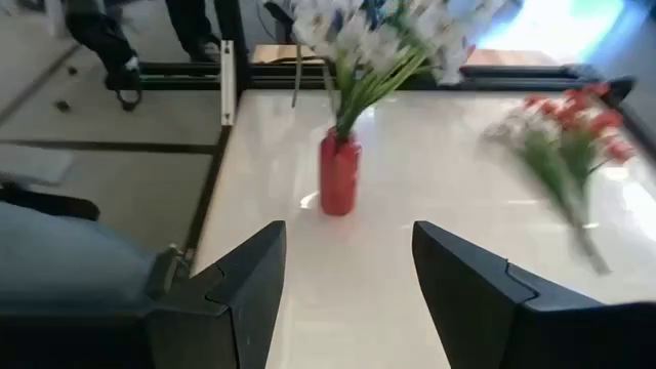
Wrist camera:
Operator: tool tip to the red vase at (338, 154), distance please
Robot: 293 mm
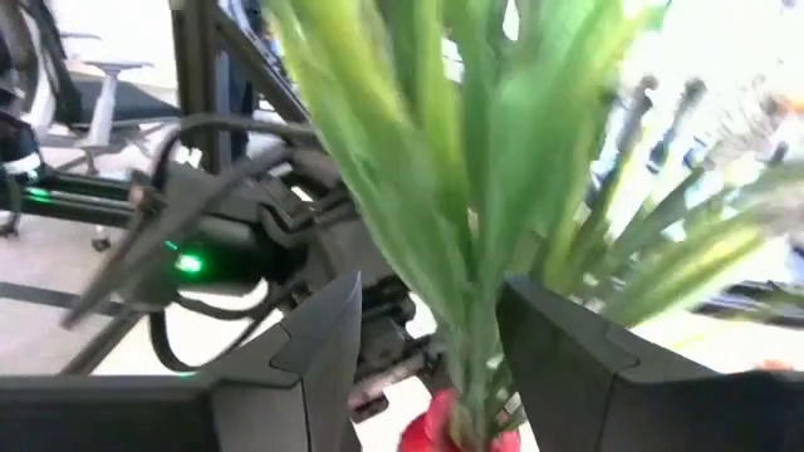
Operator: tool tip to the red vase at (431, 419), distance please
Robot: 63 mm
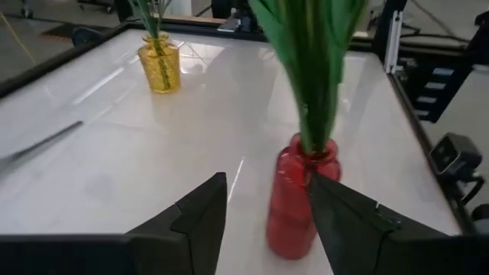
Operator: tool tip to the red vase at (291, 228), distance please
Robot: 119 mm
